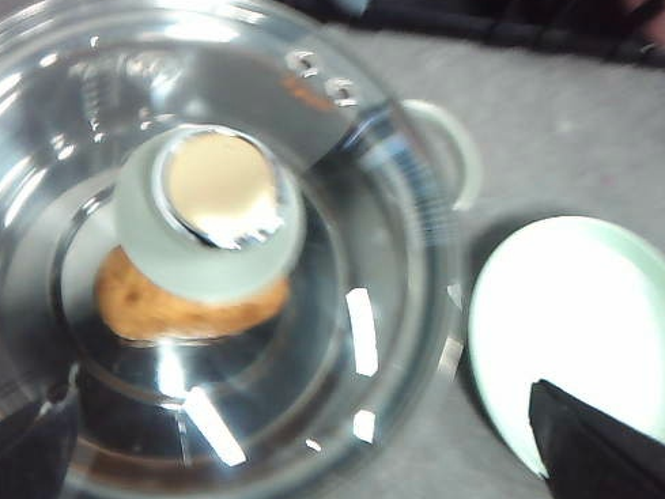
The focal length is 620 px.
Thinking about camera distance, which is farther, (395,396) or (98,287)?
(98,287)

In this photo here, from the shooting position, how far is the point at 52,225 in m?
0.332

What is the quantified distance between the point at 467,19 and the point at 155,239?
377 mm

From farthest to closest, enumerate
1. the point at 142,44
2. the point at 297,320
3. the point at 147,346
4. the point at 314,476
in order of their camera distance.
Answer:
1. the point at 297,320
2. the point at 147,346
3. the point at 142,44
4. the point at 314,476

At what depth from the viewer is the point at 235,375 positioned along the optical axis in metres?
0.358

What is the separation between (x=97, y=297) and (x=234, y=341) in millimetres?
89

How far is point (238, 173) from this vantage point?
216 mm

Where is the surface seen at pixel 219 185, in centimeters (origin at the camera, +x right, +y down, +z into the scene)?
(-3.9, -2.2, 21.3)

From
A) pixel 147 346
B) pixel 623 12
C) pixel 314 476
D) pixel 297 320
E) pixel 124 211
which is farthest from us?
pixel 623 12

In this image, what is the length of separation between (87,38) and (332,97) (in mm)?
116

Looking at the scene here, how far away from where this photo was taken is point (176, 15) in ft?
0.964

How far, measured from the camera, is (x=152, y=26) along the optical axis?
29.2cm

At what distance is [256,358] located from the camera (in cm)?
36.4

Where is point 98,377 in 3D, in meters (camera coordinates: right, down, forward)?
(-0.125, 0.069, 0.328)

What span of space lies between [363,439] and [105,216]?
194 mm

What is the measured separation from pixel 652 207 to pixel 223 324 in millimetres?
400

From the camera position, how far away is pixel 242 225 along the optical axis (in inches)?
8.32

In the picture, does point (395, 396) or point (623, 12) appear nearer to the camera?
point (395, 396)

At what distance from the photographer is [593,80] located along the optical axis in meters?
0.556

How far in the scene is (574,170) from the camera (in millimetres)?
520

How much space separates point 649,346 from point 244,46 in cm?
38.2

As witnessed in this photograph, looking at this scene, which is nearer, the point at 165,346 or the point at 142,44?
the point at 142,44

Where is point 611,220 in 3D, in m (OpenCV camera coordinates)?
(0.228, -0.023, 0.517)
